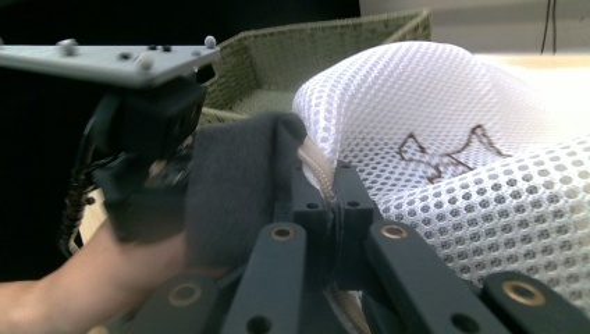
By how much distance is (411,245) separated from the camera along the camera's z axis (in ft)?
0.216

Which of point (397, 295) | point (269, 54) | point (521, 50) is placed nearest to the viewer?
point (397, 295)

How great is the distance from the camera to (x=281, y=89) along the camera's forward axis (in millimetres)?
608

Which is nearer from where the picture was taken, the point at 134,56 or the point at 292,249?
the point at 292,249

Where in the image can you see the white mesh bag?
(433, 132)

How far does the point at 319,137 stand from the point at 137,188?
0.275 feet

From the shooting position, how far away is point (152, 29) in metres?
1.160

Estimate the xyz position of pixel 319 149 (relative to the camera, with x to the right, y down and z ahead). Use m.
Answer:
(0.009, -0.006, 0.114)

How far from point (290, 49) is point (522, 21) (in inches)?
46.19

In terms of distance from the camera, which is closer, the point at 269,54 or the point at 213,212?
the point at 213,212

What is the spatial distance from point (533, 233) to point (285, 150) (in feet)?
0.291

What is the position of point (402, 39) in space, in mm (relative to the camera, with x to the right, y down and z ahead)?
(116, -136, 323)

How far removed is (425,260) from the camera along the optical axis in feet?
0.200

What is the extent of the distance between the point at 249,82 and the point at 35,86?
0.861 metres

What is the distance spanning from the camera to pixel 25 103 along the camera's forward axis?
998mm

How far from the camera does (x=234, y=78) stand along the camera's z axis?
2.007ft

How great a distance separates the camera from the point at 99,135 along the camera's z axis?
0.422 feet

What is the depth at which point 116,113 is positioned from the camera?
0.125 metres
